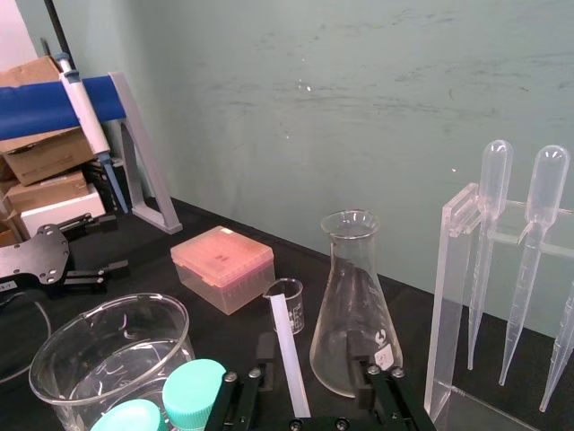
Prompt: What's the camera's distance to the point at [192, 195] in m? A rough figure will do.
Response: 1.35 m

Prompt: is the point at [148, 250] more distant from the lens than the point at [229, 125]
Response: No

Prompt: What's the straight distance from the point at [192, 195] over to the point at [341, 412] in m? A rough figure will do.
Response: 1.16 m

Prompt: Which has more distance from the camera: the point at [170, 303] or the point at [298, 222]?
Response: The point at [298, 222]

